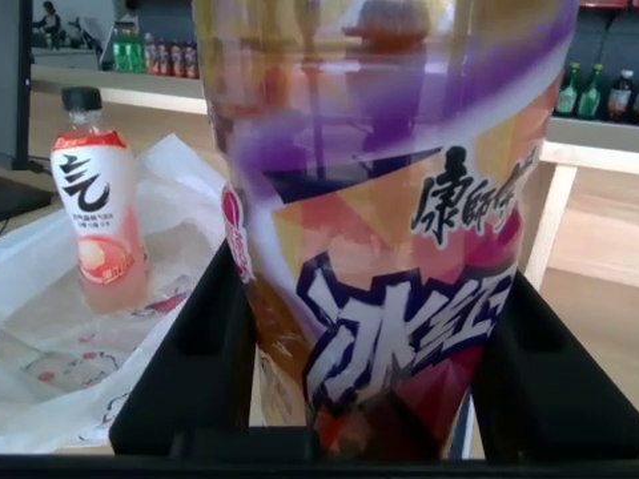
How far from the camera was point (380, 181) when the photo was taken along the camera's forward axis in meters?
0.063

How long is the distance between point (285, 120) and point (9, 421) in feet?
0.895

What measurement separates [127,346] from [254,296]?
33.5 centimetres

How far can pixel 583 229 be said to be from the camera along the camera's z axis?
480 millimetres

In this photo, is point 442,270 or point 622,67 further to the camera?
point 622,67

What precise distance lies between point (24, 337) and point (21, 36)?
29.8 centimetres

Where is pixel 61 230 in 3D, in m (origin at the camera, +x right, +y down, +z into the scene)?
(-0.248, -0.008, 0.420)

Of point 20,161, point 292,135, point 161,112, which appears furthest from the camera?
point 161,112

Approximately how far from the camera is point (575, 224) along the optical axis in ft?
1.576

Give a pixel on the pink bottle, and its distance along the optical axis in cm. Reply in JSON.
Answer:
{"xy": [99, 218], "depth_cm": 37.1}

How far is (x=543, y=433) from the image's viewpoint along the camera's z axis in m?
0.063

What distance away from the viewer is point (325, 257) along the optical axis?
0.228ft

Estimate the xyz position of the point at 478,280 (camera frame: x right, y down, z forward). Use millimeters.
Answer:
(27, 7, 74)

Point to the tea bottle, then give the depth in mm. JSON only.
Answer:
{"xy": [392, 228], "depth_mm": 66}

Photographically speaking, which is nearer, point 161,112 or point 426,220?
point 426,220

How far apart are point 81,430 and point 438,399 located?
25.6 centimetres

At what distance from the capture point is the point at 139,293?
42.0cm

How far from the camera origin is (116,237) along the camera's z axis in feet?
1.263

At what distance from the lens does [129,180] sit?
379mm
